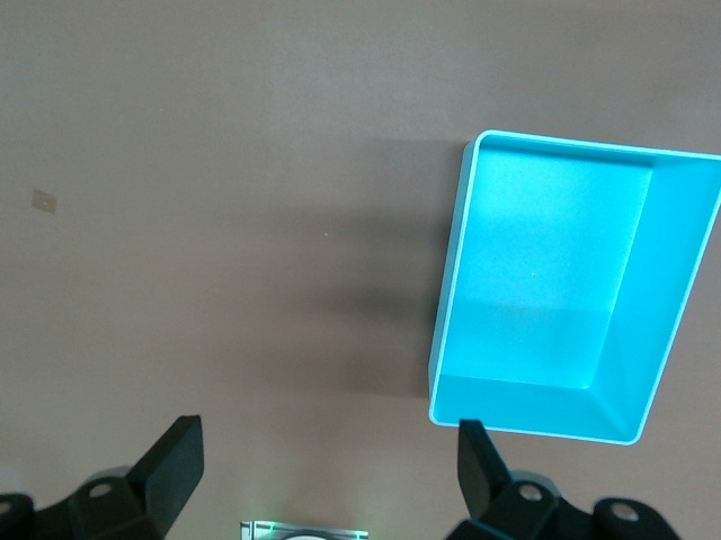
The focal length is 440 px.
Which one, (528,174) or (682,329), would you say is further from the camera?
(682,329)

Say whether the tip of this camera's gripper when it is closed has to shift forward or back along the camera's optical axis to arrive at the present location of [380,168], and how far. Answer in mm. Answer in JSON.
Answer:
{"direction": "forward", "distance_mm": 348}

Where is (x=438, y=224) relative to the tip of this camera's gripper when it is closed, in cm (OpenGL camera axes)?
(10.2, 11.7, -36.4)

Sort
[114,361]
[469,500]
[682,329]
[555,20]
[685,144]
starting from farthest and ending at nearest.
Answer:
[114,361] > [682,329] > [685,144] > [555,20] > [469,500]

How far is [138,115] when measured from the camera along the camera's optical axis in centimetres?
50.4

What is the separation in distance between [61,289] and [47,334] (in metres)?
0.072

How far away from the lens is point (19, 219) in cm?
54.3

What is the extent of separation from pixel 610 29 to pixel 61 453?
905 mm

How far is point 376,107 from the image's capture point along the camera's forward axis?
493 millimetres

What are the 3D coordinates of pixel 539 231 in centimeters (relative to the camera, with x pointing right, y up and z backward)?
(21.3, 4.9, -52.6)

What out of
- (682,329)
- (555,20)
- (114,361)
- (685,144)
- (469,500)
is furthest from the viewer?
(114,361)

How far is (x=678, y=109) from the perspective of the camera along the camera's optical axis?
0.483 metres

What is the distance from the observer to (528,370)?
577mm

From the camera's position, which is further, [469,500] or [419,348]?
[419,348]

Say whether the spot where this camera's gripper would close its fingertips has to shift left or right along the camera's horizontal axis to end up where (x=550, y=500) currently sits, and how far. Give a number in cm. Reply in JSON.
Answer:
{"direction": "right", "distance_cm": 5.5}

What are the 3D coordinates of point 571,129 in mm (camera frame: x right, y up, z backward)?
(237, 162, -493)

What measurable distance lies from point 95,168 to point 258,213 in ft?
0.669

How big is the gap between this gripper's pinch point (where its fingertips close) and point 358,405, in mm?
453

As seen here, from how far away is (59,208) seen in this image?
0.538 m

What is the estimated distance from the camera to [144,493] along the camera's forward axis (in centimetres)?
11.3

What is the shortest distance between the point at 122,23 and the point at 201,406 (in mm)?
485

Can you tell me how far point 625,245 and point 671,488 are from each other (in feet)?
1.236

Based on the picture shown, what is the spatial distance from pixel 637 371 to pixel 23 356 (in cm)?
78.9

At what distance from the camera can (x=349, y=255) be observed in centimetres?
54.2

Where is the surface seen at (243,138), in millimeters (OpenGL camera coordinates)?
(-139, 155, -508)

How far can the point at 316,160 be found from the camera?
51.2 centimetres
